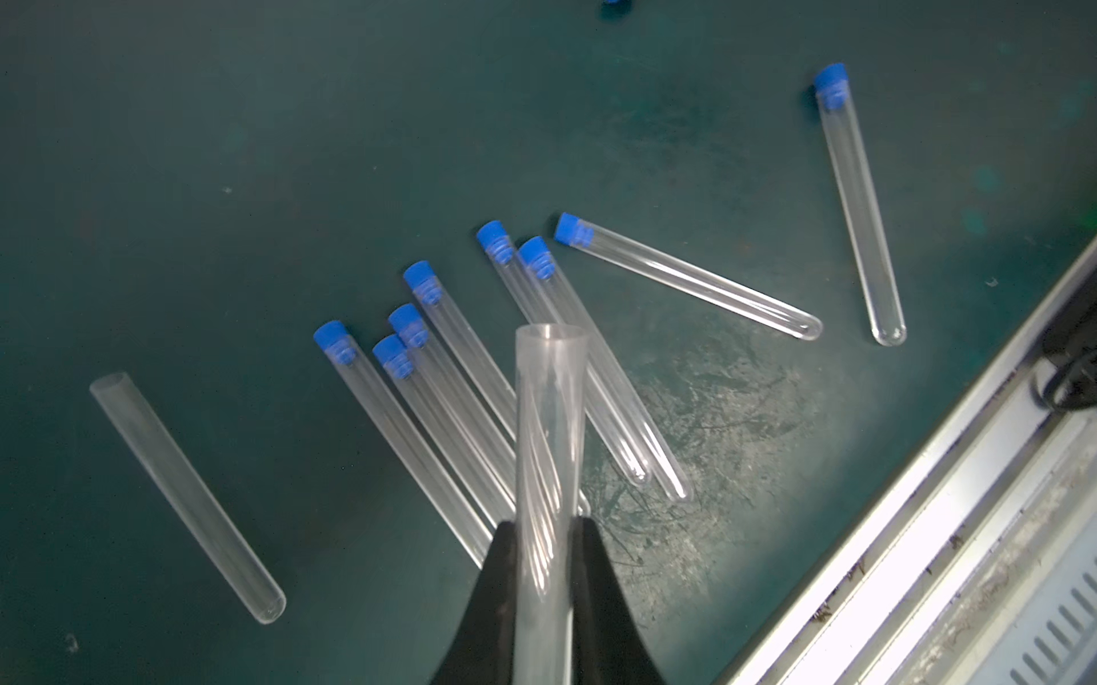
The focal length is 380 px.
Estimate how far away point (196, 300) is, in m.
0.210
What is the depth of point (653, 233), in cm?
22.3
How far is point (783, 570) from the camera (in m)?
0.207
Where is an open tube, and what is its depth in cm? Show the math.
Location: (187, 498)
Edge pixels: (104, 376), (276, 619)
Size in pixels = sqrt((276 - 104)^2 + (619 - 376)^2) = 298 px
Actual size: about 15.2 cm
Distance from the camera = focal length * actual size / size in pixels = 380 * 15.2 / 298 = 19.4 cm
